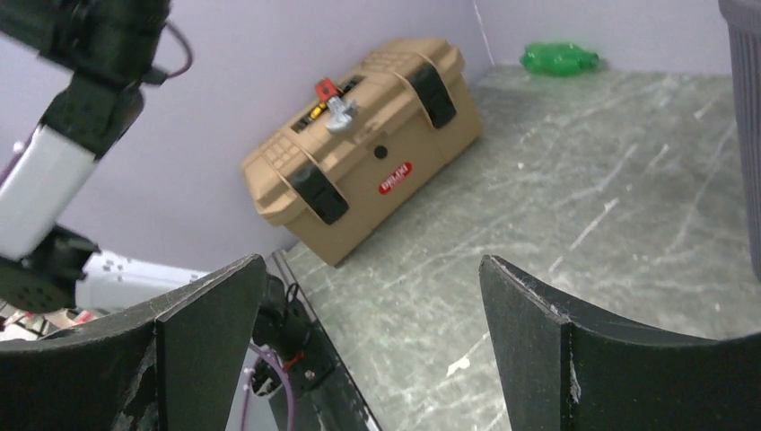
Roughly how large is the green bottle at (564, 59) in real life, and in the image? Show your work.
Real size ~ 16.2 cm
Edge pixels: (520, 59), (599, 59)
Size in the image = 599 - 520 = 79 px
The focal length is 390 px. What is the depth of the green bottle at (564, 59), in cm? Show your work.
Depth = focal length * real size / size in the image = 390 * 16.2 / 79 = 80.0 cm
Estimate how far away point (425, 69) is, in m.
0.65
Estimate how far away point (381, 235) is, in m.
0.74
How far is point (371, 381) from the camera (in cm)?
53.3
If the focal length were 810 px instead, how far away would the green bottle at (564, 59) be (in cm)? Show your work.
Depth = focal length * real size / size in the image = 810 * 16.2 / 79 = 166.1 cm
